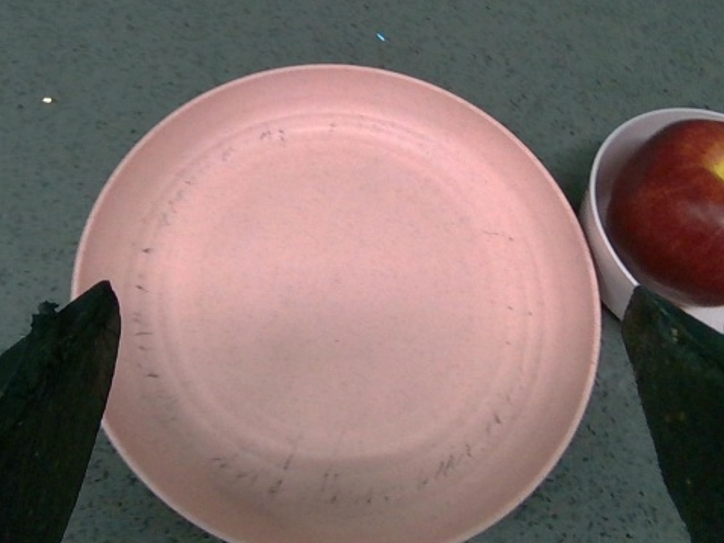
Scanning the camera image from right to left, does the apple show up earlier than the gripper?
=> yes
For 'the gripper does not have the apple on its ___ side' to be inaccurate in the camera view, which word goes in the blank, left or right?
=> right
